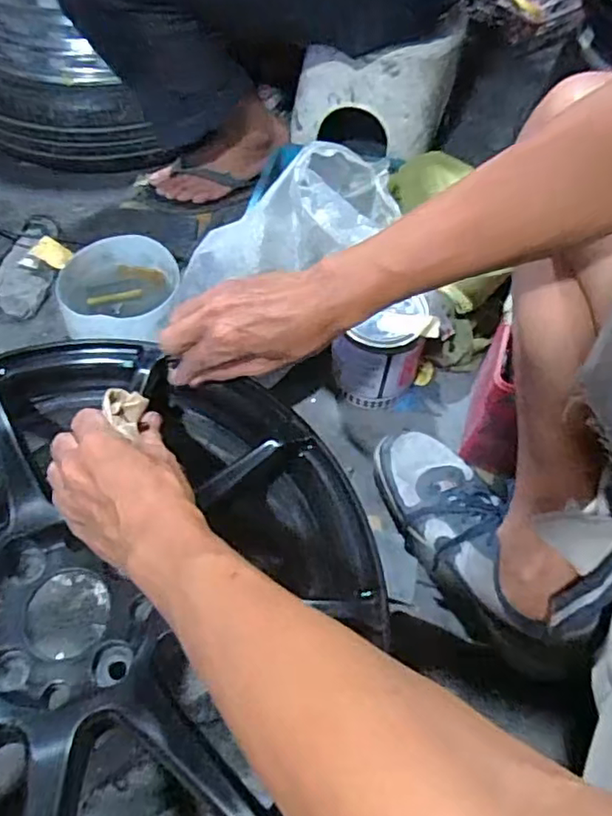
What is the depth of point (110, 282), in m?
0.717
